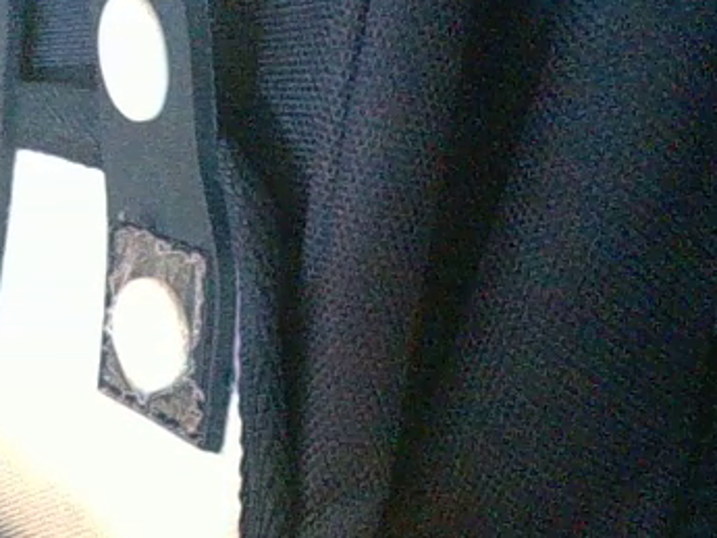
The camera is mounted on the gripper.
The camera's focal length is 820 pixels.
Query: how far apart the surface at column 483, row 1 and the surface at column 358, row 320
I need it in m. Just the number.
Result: 0.034
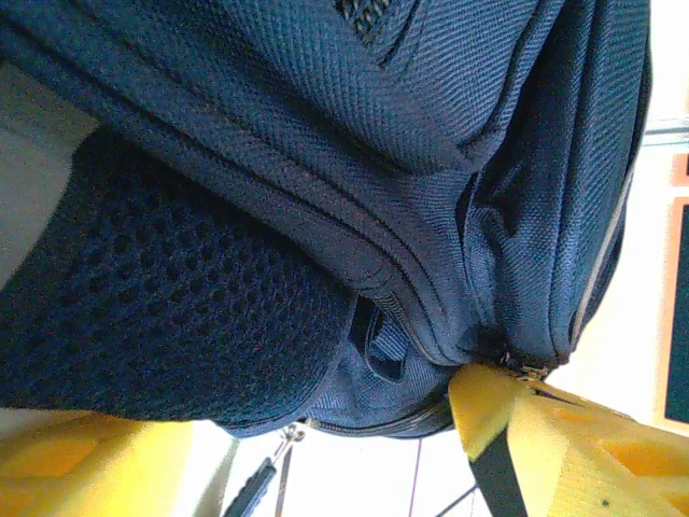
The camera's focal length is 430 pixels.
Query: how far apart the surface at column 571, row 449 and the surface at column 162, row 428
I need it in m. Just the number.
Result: 0.074
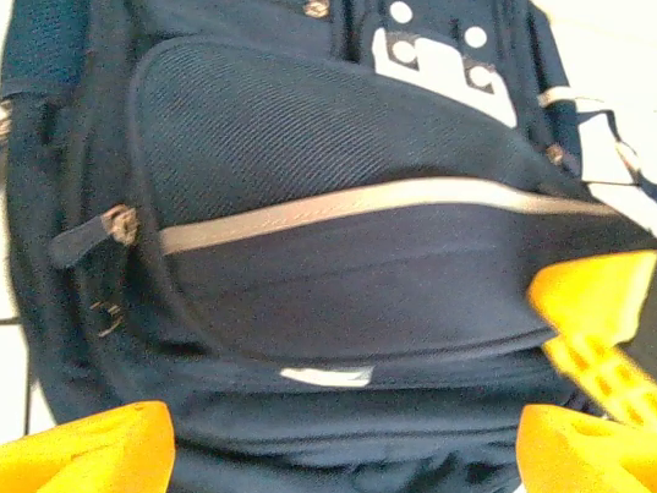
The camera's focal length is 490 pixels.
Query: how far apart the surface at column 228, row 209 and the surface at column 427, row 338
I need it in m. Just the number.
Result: 0.089
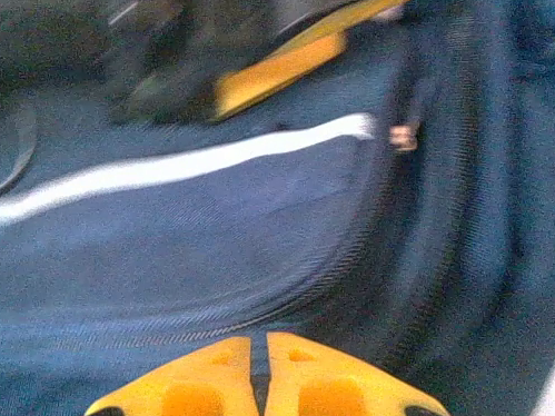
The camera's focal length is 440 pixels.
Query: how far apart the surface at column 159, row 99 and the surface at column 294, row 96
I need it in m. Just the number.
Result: 0.052
